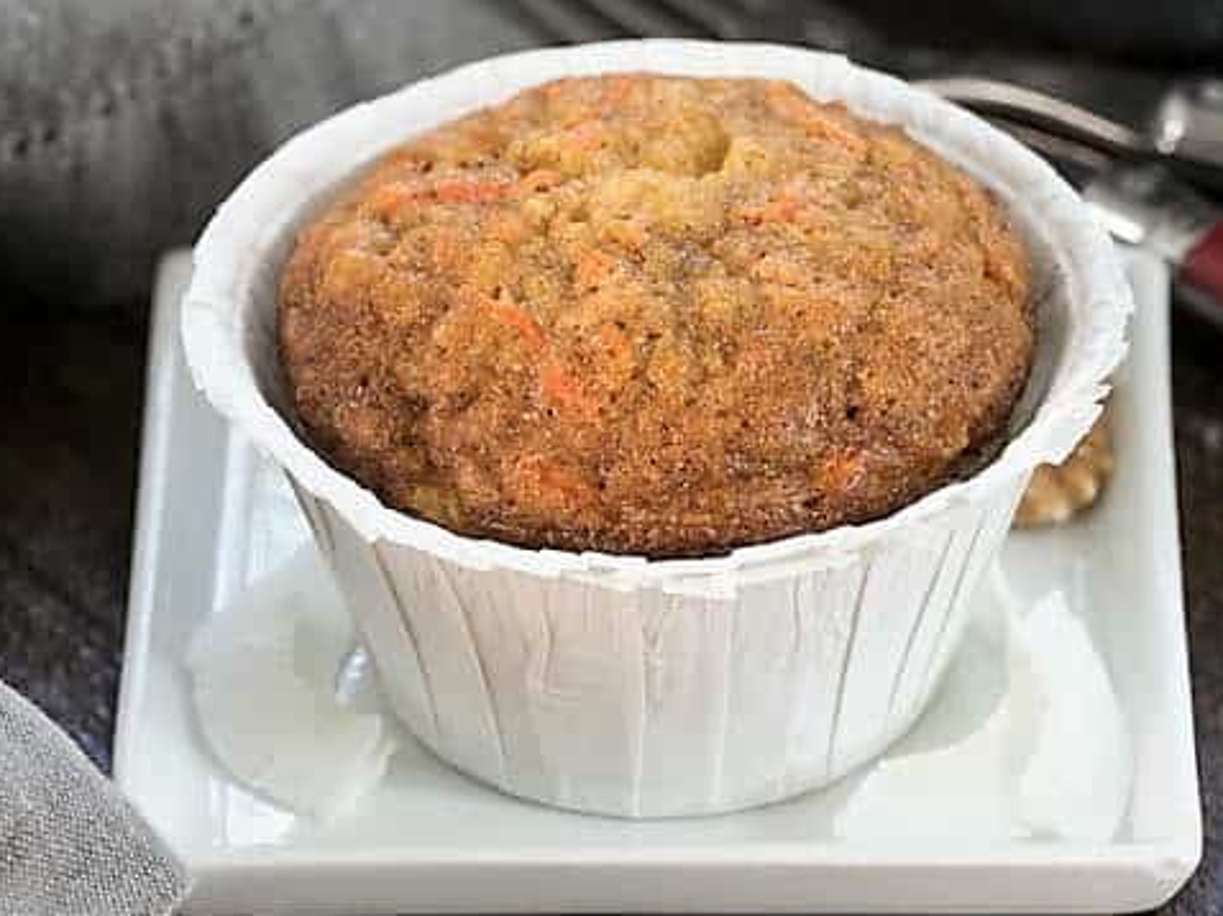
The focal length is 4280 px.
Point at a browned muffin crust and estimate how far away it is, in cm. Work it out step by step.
Location: (658, 321)
Endpoints: (285, 331), (1032, 310)
Span in pixels = √((1032 − 285)² + (331 − 310)²) = 747 px
Real span ≈ 6.1 cm
Depth = focal length × real span ÷ span in pixels = 4280 × 6.1 ÷ 747 = 35.0 cm
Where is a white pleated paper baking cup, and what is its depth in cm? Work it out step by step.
Location: (658, 625)
Endpoints: (205, 395), (1004, 533)
Span in pixels = √((1004 − 205)² + (533 − 395)²) = 811 px
Real span ≈ 6.7 cm
Depth = focal length × real span ÷ span in pixels = 4280 × 6.7 ÷ 811 = 35.4 cm
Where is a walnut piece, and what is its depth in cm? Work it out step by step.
Location: (1068, 482)
Endpoints: (1024, 525), (1111, 428)
Span in pixels = √((1111 − 1024)² + (525 − 428)²) = 130 px
Real span ≈ 1.2 cm
Depth = focal length × real span ÷ span in pixels = 4280 × 1.2 ÷ 130 = 39.5 cm
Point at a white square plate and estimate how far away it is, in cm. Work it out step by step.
Location: (651, 860)
Endpoints: (121, 715), (1188, 730)
Span in pixels = √((1188 − 121)² + (730 − 715)²) = 1067 px
Real span ≈ 9.0 cm
Depth = focal length × real span ÷ span in pixels = 4280 × 9.0 ÷ 1067 = 36.1 cm
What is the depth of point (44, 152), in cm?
40.8
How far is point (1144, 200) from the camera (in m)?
0.416
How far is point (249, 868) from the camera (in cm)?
35.5
